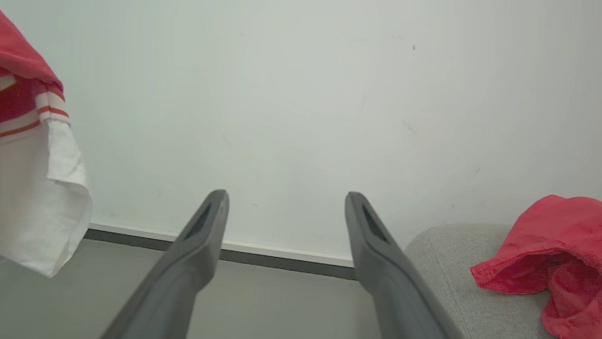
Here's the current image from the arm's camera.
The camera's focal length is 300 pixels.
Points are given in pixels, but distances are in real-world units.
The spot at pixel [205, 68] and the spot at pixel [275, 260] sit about 21 inches from each other.
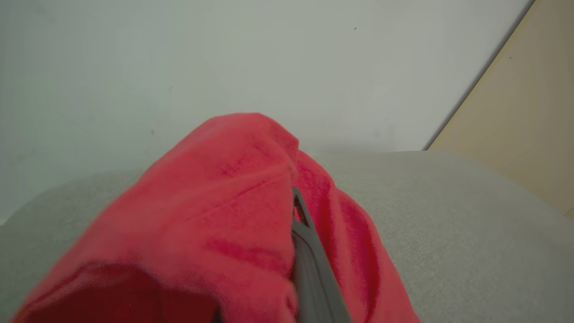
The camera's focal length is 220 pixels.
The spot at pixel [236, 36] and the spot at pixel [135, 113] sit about 8 inches from each other.
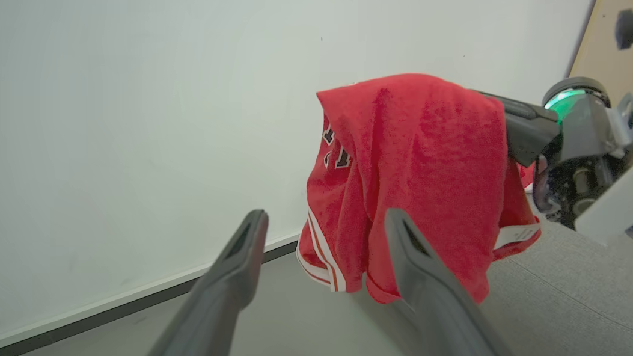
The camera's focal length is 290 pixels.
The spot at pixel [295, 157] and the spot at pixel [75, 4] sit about 20 inches from each other.
